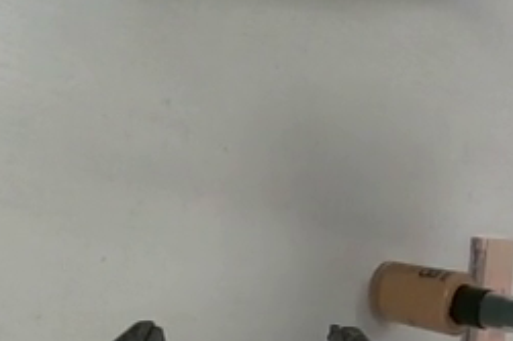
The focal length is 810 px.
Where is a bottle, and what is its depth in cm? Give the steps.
Position in the image: (442, 301)
Edges: (451, 334), (459, 271)
Span in pixels = √((459 − 451)² + (334 − 271)²) = 64 px
Real span ≈ 3.5 cm
Depth = focal length × real span ÷ span in pixels = 810 × 3.5 ÷ 64 = 44.3 cm
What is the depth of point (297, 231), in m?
0.42
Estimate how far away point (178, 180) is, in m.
0.36
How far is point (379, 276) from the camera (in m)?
0.47
